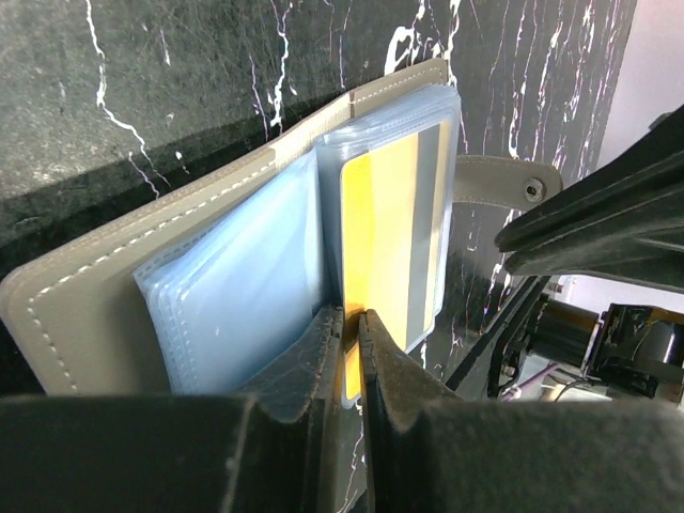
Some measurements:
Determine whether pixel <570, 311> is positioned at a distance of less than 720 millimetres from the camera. Yes
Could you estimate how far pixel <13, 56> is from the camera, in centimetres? 7.0 centimetres
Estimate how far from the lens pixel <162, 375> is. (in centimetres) 9.3 centimetres
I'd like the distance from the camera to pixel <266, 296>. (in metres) 0.102 metres
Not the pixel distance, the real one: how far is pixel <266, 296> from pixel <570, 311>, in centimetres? 43.9 centimetres
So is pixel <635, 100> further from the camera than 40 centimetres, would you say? Yes
